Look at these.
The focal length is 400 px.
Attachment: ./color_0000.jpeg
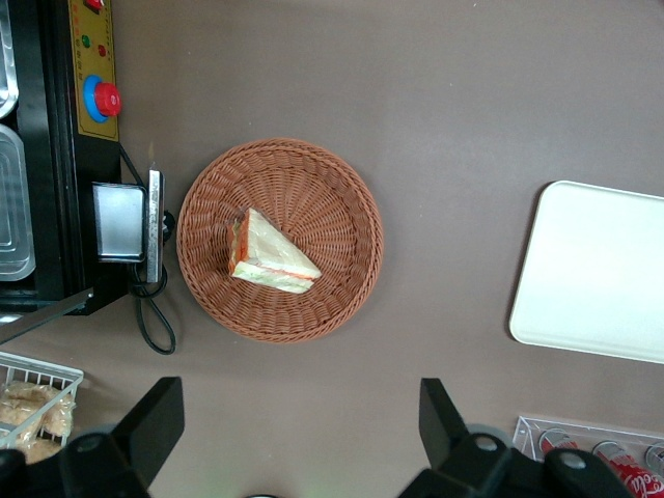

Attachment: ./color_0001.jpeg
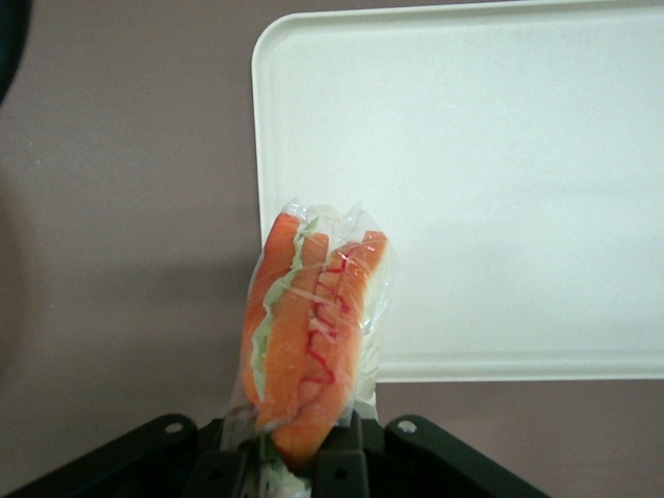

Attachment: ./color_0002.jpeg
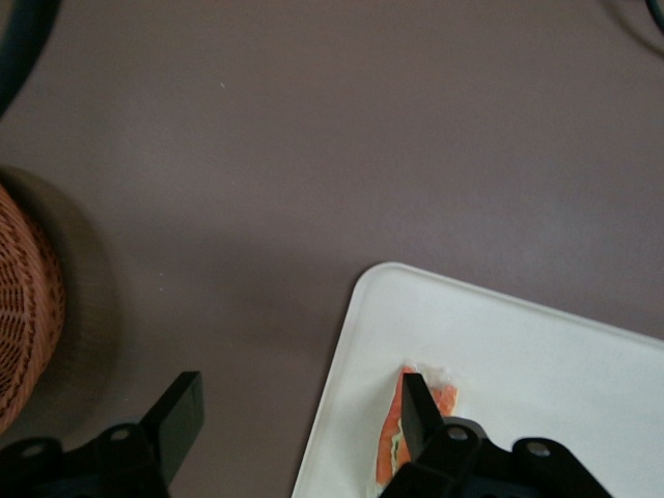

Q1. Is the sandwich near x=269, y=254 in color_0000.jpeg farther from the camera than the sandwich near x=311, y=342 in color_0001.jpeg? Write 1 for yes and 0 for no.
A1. 1

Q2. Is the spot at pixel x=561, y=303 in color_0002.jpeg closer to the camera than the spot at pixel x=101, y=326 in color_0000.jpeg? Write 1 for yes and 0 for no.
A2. 1

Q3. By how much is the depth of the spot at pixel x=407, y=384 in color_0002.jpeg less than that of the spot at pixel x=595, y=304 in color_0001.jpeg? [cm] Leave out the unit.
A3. 16.2

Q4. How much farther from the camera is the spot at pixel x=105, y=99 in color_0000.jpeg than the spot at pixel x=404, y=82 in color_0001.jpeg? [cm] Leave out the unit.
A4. 22.4

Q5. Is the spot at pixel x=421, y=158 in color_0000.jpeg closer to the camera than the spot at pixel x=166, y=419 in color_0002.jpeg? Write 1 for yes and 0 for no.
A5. 0

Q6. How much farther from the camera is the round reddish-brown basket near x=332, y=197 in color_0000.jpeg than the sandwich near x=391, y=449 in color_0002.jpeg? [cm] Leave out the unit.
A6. 26.5

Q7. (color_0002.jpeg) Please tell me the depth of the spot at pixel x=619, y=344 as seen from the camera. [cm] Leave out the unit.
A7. 33.6

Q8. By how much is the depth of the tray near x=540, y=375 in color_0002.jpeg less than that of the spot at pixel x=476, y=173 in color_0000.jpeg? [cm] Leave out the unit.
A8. 26.8

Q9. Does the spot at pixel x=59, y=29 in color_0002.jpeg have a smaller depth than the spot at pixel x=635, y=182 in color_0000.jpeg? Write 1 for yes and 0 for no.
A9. 1

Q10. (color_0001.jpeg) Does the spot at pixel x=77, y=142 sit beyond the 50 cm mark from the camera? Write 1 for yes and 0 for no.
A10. 0

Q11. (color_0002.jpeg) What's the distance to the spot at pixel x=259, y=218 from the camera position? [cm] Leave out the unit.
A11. 36.5

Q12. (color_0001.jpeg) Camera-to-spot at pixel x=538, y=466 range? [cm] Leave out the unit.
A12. 32.6

